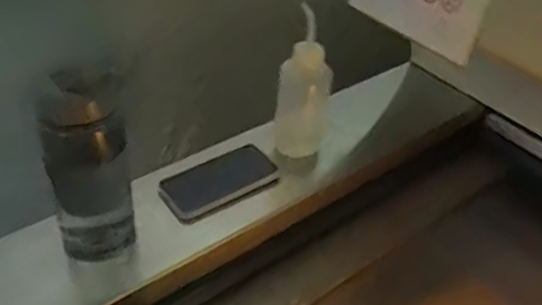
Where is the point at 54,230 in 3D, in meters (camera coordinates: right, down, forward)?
(-0.261, 0.094, 0.690)

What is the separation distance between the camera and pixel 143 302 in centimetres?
66.7

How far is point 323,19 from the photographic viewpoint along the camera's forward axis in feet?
2.965

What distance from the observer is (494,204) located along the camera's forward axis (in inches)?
39.54

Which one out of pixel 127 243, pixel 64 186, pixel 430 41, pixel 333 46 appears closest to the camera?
pixel 64 186

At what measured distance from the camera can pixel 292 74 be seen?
780mm

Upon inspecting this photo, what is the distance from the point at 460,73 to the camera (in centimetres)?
94.5

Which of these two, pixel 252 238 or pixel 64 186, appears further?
pixel 252 238

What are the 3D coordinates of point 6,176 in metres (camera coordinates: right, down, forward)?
(-0.557, 0.051, 1.206)

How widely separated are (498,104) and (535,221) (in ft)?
0.719

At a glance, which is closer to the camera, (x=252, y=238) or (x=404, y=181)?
(x=252, y=238)

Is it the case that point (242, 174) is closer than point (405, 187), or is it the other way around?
point (242, 174)

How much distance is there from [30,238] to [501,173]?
0.764 m

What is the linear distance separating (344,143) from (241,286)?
1.292 feet

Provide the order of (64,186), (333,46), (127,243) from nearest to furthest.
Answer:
(64,186), (127,243), (333,46)

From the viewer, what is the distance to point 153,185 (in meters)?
0.780

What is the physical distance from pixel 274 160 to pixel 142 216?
8.41 inches

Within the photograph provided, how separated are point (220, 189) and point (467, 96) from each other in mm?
467

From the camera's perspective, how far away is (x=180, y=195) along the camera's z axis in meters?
0.766

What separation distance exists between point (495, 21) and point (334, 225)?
1.194 ft

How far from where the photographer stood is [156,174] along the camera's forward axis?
79.7 centimetres

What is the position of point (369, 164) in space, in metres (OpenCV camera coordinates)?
(0.148, 0.018, 0.864)

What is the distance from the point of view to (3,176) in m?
1.201
